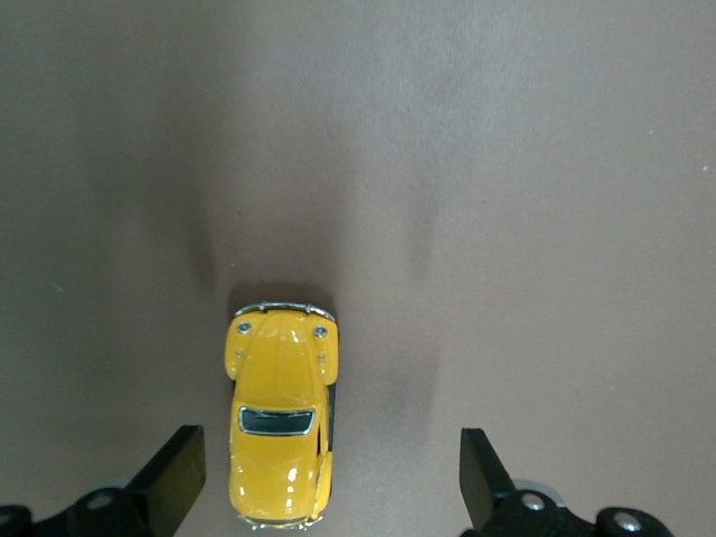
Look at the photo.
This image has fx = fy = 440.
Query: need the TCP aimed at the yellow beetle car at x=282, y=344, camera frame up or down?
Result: Up, in its own frame.
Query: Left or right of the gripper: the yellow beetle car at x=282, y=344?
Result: I'd say left.
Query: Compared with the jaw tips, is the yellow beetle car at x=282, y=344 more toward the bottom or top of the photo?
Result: The yellow beetle car at x=282, y=344 is closer to the top edge than the jaw tips.
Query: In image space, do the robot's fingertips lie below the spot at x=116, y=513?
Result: No.
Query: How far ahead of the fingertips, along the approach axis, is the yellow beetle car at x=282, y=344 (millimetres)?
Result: About 6 mm along the axis.
